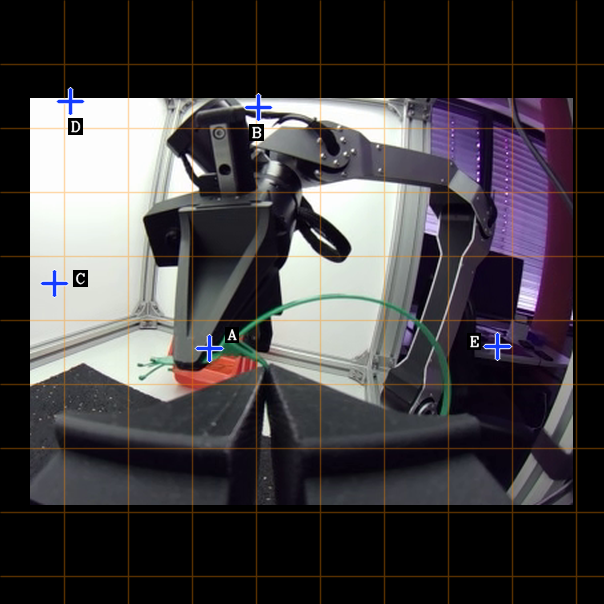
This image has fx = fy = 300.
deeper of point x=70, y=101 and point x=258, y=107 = Point x=258, y=107
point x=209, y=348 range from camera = 107 millimetres
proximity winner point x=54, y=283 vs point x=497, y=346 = Point x=54, y=283
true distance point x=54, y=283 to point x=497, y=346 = 1912 millimetres
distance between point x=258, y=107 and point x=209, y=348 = 864 millimetres
